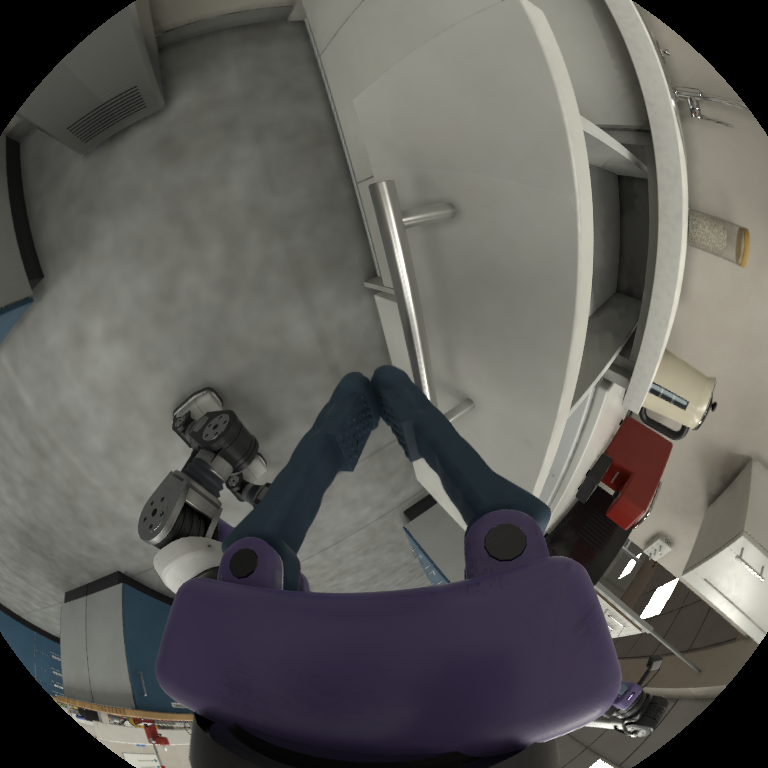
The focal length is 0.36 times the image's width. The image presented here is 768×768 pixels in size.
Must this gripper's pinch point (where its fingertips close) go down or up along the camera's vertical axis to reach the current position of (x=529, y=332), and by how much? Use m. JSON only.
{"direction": "up", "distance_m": 0.030}

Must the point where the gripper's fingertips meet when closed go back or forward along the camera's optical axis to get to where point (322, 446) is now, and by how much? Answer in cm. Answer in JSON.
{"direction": "back", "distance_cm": 3.9}

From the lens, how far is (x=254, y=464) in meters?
0.98

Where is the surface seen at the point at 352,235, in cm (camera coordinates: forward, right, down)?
(85.5, -10.9, -51.4)

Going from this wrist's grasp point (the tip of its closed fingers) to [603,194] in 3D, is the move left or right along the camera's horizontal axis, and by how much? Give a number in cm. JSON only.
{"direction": "right", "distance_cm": 35.1}

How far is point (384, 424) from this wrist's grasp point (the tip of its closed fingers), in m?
1.20

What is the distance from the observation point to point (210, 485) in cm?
49.9

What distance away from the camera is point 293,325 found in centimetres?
89.6

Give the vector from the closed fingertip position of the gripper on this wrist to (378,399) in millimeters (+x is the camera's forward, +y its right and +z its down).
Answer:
(-12, 1, 3)

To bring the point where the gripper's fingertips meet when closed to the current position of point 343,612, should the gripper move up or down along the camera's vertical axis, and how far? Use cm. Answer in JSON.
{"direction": "down", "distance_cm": 3.3}

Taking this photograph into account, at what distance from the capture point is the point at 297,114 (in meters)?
0.55

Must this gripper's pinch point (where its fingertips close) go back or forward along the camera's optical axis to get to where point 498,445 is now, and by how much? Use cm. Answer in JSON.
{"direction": "forward", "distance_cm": 5.7}

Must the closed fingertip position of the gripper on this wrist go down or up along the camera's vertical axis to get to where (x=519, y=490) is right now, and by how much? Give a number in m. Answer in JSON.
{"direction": "down", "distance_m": 0.023}

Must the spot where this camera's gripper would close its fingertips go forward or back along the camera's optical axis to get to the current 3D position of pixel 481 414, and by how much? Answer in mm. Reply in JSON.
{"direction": "forward", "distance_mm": 59}

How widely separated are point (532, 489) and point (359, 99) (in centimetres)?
30.4

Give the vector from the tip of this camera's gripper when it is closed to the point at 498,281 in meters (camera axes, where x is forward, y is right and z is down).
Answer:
(-0.013, 0.061, -0.055)

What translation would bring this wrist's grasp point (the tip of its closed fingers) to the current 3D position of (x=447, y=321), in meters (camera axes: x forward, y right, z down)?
(0.043, 0.047, -0.046)

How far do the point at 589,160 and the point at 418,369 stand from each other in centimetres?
37.0

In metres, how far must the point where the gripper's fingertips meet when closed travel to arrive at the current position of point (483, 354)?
0.07

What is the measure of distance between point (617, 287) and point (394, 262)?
583mm
